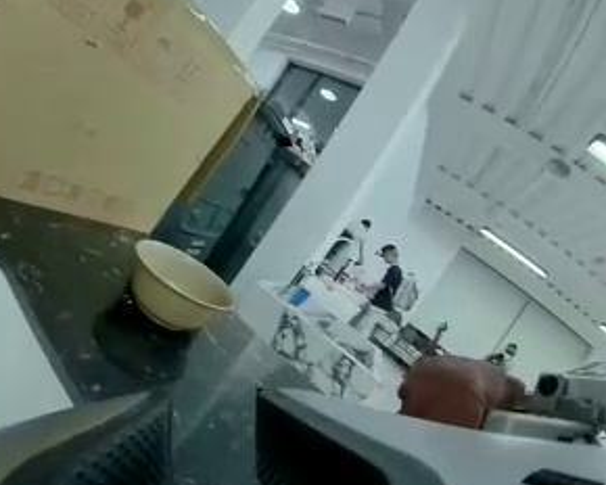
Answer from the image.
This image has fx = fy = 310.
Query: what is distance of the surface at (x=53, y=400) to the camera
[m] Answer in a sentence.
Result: Measured from the camera, the surface at (x=53, y=400) is 0.134m away.
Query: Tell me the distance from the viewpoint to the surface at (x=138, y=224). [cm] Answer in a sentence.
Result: The surface at (x=138, y=224) has a depth from the camera of 52.4cm.
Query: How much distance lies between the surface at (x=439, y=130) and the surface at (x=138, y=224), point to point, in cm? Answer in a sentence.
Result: Between the surface at (x=439, y=130) and the surface at (x=138, y=224), the distance is 390.5cm.
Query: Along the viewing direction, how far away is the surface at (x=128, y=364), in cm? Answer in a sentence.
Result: From the viewpoint of this photo, the surface at (x=128, y=364) is 20.9cm away.
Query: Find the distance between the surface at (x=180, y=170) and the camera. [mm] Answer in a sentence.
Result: From where the picture was taken, the surface at (x=180, y=170) is about 523mm away.
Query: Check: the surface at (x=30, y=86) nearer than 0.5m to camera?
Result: Yes
